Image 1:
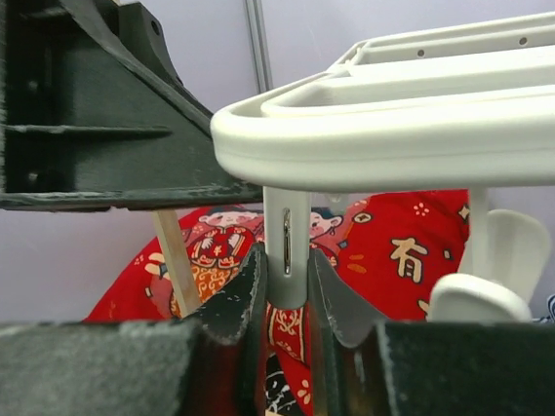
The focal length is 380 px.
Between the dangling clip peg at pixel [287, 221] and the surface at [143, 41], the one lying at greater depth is the surface at [143, 41].
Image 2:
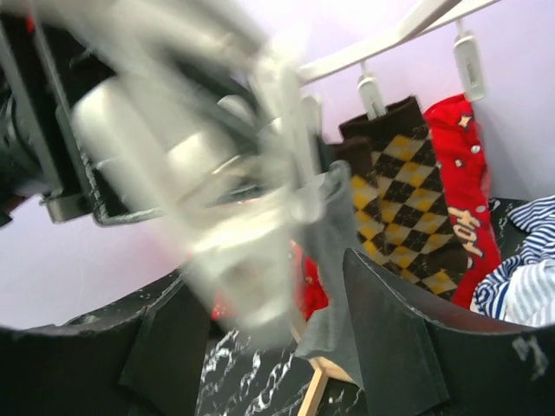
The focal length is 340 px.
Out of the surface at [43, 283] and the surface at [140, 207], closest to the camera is the surface at [140, 207].
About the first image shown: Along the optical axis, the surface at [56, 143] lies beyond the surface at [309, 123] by 4.9 cm.
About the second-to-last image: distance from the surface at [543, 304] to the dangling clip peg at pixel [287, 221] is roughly 62.9 cm
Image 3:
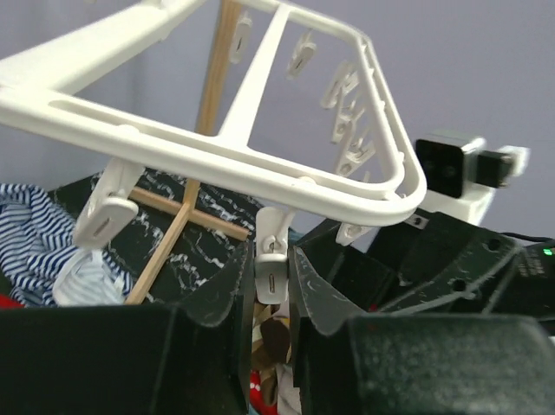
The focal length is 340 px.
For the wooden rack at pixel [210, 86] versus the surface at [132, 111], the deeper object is the surface at [132, 111].
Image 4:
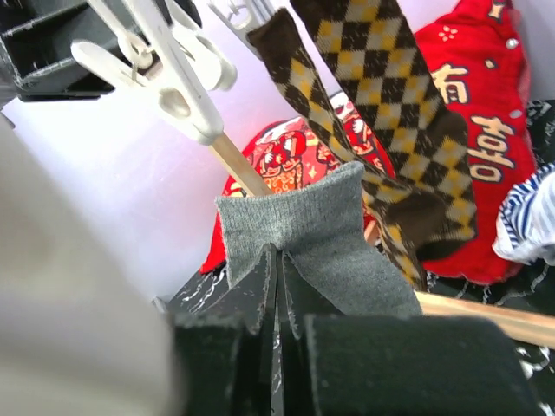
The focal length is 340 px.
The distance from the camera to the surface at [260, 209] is 13.7 cm.
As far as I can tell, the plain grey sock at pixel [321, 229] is 14.4 cm from the camera.
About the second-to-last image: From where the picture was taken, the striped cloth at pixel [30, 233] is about 52.3 cm away.
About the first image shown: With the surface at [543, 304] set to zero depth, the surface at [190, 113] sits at -44.9 cm.
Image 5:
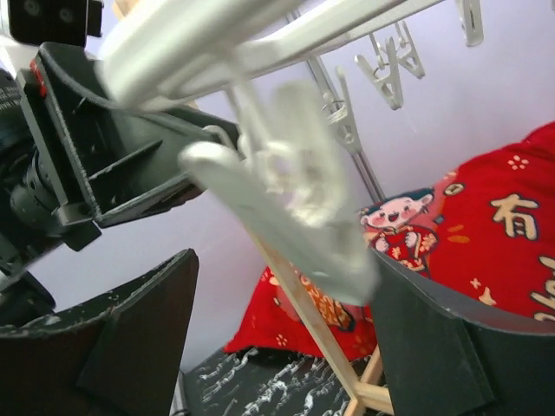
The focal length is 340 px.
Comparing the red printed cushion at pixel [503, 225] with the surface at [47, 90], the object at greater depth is the red printed cushion at pixel [503, 225].
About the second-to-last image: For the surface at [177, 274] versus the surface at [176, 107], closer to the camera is the surface at [176, 107].
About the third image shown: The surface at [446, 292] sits 18.0 cm from the camera.
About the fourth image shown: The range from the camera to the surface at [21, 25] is 16.0 cm.
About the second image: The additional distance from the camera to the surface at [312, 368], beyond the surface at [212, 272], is 42.8 cm.
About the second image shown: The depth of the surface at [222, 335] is 67.6 cm.
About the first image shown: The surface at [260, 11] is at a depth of 86.8 cm.
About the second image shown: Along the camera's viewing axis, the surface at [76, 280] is 73.8 cm out.
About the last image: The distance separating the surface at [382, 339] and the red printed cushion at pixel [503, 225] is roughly 43.7 cm.
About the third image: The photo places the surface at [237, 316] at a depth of 7.7 cm.
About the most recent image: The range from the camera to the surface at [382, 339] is 11.9 cm.
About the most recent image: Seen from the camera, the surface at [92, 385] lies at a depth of 6.8 cm.
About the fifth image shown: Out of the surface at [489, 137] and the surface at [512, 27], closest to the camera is the surface at [512, 27].
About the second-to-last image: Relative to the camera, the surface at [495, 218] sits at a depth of 44.4 cm.
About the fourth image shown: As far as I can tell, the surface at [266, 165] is 69.7 cm from the camera.
